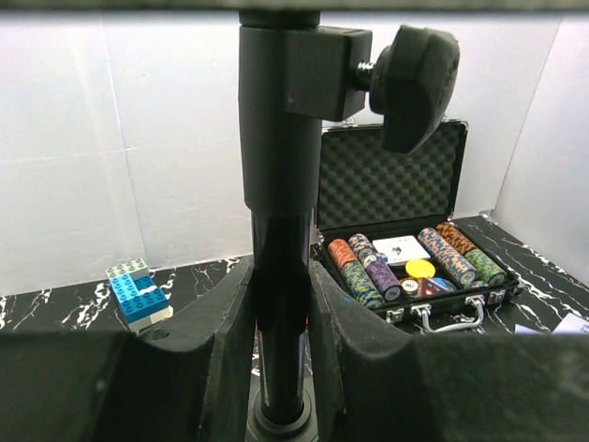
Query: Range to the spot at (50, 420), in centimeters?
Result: Looks like 2.9 centimeters.
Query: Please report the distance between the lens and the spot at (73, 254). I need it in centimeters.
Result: Depth: 62.2 centimeters.
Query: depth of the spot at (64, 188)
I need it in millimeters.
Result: The spot at (64, 188) sits about 568 millimeters away.
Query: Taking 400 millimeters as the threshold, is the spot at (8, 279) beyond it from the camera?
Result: yes
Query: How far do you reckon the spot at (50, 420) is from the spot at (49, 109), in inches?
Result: Around 24.1 inches, point to point.
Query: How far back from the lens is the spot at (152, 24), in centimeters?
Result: About 50.4 centimeters.
